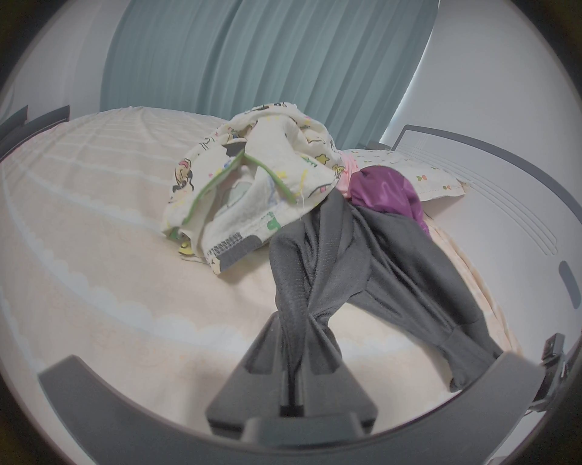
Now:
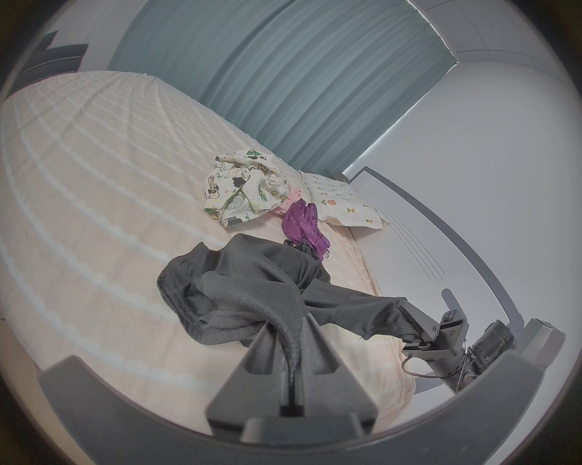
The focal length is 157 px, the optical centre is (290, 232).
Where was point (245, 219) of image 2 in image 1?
[267, 231]
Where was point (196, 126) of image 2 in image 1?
[186, 126]
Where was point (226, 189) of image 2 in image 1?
[211, 171]
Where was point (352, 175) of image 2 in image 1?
[394, 140]
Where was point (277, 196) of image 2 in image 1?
[329, 165]
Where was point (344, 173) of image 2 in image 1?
[381, 141]
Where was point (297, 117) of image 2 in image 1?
[308, 94]
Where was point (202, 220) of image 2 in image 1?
[152, 267]
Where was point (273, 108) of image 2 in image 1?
[278, 93]
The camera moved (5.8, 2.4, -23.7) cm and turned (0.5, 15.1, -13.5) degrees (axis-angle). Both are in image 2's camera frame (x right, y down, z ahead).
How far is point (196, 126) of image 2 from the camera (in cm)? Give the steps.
In image 1: (186, 126)
Lens distortion: too large to triangulate
Estimated depth ≈ 56.6 cm
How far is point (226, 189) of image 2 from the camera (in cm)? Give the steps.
In image 1: (211, 171)
Lens distortion: too large to triangulate
Estimated depth ≈ 34.4 cm
